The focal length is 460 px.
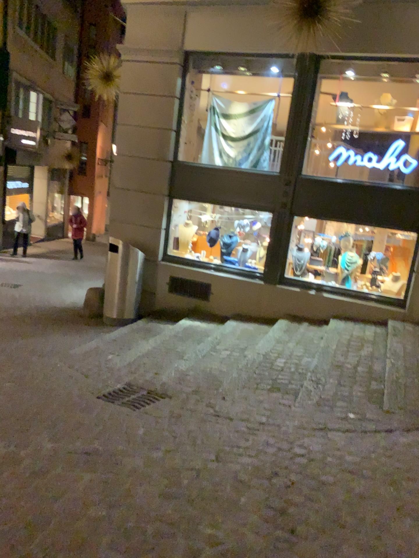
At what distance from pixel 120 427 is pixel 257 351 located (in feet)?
6.52

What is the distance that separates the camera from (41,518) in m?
2.02

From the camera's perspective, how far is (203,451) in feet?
8.96

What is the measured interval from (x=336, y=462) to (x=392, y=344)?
7.80 feet

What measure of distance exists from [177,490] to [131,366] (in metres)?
2.11

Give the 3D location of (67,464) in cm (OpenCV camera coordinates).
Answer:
(-76, 103, 249)

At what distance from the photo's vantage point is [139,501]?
2180 mm

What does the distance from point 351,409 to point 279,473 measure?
1079 millimetres

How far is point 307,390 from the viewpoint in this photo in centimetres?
373

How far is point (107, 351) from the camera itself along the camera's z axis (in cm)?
477

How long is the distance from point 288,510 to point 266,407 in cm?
127

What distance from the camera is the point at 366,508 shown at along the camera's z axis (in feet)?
7.22

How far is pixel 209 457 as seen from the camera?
2.65m

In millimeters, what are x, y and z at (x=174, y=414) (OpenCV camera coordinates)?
(-241, 1000, 3285)

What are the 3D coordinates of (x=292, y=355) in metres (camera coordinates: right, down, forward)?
(0.81, 0.80, 4.52)

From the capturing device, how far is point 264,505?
220 centimetres

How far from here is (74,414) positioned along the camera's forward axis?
3209 mm
